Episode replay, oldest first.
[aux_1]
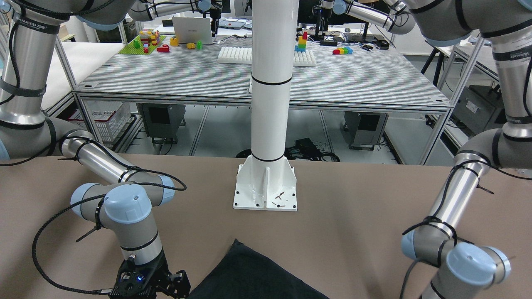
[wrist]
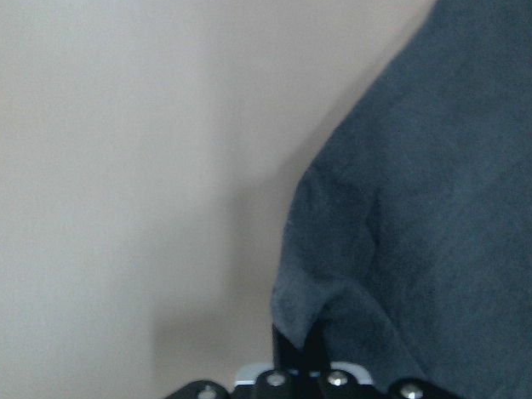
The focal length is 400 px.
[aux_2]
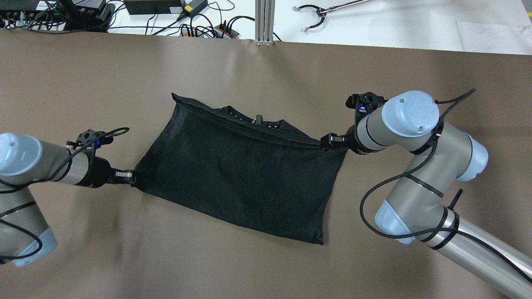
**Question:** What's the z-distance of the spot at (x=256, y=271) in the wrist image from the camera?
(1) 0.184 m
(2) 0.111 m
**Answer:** 1

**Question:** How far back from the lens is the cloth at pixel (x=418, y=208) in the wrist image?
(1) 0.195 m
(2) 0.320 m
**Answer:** 1

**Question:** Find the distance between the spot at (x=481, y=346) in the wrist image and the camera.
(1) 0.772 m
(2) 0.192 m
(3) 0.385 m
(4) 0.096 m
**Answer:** 2

